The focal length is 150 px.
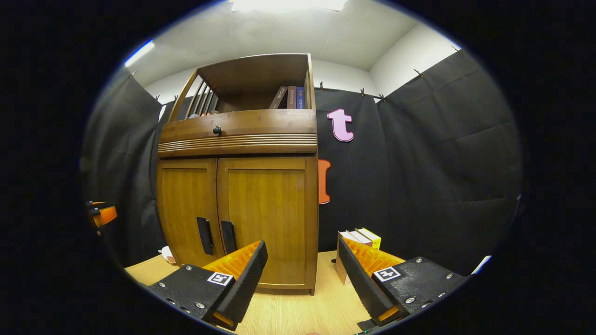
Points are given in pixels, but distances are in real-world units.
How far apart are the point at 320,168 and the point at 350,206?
15.43 inches

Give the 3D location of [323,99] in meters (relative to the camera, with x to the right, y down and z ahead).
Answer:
(0.215, -0.705, 1.139)

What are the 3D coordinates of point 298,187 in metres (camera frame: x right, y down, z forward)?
(-0.001, 0.051, 0.407)

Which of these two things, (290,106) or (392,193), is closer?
(290,106)

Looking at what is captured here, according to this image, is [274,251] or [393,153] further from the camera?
[393,153]

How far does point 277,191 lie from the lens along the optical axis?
0.403 meters

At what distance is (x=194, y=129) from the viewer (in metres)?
0.388

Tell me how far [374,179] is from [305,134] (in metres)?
0.869

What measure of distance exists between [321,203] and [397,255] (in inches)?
32.16

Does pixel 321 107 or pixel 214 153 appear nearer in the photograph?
pixel 214 153

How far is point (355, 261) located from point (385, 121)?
1.449m

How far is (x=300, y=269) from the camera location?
0.377 m

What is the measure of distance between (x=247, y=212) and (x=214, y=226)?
0.126 meters

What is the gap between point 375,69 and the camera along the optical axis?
1.778 metres

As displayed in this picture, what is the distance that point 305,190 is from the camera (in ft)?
1.334

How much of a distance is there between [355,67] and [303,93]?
242.9cm

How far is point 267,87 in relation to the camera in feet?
2.535

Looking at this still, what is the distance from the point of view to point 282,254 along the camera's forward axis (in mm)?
382

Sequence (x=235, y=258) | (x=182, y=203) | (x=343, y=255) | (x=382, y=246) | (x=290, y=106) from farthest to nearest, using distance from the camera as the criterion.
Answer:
(x=382, y=246), (x=290, y=106), (x=182, y=203), (x=343, y=255), (x=235, y=258)

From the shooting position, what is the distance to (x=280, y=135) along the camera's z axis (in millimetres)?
415

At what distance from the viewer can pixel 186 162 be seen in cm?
38.1

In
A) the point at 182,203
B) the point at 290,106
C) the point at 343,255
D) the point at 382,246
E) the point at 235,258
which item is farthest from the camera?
the point at 382,246

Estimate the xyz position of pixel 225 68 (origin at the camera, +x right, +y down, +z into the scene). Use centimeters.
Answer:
(-39.0, -61.4, 53.1)
